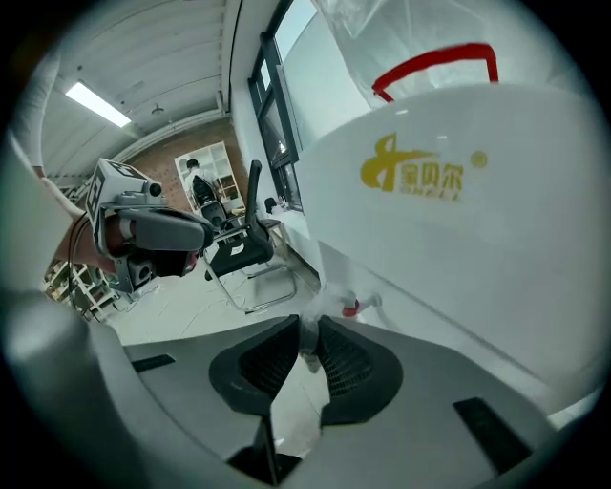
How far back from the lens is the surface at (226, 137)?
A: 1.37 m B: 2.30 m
B
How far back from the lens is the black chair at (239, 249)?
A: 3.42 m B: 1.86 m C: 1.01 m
C
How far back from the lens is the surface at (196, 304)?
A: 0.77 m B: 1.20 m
B
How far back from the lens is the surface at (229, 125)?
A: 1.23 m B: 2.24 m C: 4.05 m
B
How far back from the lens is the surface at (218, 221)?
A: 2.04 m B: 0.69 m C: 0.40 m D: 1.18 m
A
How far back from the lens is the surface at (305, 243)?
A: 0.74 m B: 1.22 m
B
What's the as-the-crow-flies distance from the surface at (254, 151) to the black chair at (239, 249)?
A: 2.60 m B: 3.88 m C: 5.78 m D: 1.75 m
D
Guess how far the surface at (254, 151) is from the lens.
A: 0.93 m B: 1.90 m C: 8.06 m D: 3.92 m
B
